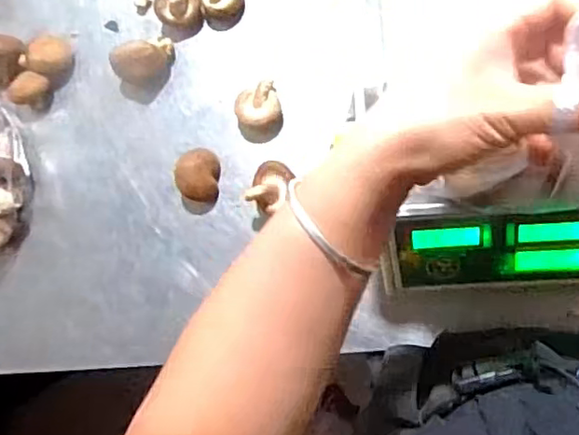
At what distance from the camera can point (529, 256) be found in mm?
481

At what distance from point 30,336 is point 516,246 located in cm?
49.0

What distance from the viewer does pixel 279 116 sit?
58.3 cm

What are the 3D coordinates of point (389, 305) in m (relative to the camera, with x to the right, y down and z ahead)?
(0.091, 0.078, 0.539)

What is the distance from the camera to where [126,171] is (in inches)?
24.61

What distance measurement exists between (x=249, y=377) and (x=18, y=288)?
1.401ft

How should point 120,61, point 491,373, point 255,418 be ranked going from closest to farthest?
point 255,418 < point 491,373 < point 120,61

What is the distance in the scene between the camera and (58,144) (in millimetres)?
662

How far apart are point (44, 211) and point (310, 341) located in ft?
1.424

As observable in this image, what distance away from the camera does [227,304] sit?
1.075 ft

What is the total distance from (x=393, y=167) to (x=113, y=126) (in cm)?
43.0

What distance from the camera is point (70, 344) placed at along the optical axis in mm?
650

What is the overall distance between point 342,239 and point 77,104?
0.455 meters

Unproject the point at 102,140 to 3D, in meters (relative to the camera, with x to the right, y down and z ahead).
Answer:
(-0.184, -0.078, 0.640)

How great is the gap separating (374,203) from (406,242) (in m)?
0.213

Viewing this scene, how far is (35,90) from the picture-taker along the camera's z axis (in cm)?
64.8

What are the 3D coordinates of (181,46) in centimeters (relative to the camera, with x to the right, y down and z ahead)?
(-10.5, -17.1, 61.9)

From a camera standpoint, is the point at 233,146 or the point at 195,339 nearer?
the point at 195,339

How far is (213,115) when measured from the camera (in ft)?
2.028

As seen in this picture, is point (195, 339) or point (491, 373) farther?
point (491, 373)

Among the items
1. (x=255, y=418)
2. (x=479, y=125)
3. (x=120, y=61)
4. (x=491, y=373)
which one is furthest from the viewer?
(x=120, y=61)

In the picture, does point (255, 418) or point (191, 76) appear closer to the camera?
point (255, 418)

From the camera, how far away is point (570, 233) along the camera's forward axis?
1.500 feet
